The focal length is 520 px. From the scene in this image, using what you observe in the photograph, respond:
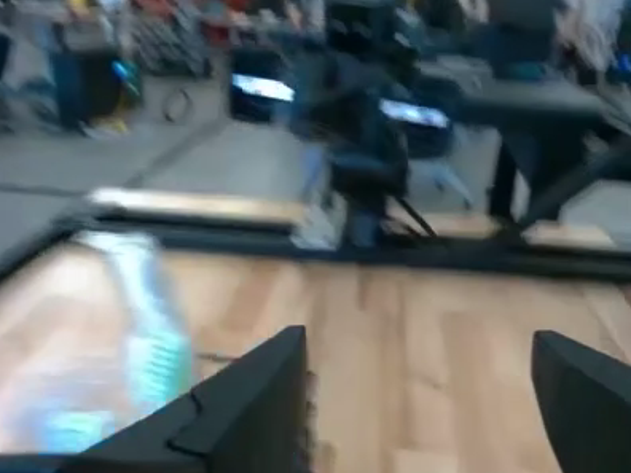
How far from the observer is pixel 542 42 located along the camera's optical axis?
101.9cm

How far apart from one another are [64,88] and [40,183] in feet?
3.79

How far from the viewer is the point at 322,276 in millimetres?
586

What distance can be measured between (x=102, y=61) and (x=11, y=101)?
71.8 centimetres

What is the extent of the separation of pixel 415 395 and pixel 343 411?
0.06 meters

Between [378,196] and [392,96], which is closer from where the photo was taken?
[392,96]

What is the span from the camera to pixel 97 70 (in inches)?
158.87

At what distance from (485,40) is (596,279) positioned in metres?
0.69

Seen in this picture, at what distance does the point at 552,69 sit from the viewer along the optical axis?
3.467ft

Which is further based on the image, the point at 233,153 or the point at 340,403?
the point at 233,153

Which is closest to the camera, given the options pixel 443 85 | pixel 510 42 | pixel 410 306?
pixel 443 85

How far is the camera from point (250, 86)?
0.43 m

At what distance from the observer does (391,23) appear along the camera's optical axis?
41.0 cm

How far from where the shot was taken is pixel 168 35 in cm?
469.6

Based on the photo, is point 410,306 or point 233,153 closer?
point 410,306

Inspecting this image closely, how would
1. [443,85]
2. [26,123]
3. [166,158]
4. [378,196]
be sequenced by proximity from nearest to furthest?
[443,85]
[378,196]
[166,158]
[26,123]

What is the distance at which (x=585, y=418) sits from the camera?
3.09 inches

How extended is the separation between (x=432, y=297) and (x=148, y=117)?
4.30 meters

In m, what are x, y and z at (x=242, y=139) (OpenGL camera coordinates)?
(-0.535, 0.734, -4.043)

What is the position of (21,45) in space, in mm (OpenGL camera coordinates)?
(-2136, 1397, -4090)

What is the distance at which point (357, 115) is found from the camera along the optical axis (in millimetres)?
404

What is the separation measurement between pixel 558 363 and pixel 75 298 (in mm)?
527

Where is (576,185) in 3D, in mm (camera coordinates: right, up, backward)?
(288, 57, -544)
